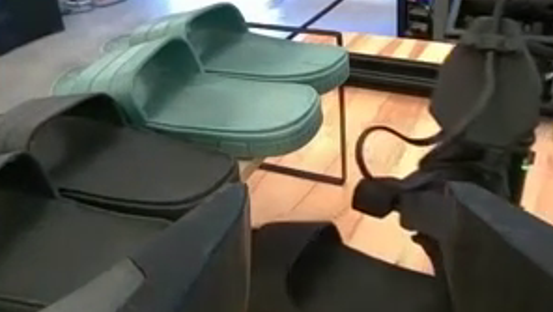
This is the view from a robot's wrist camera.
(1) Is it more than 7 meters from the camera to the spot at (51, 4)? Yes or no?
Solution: No
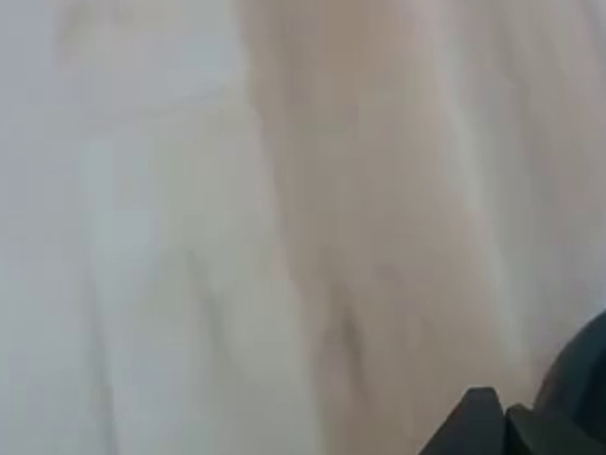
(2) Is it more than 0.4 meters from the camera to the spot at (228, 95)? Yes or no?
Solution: No
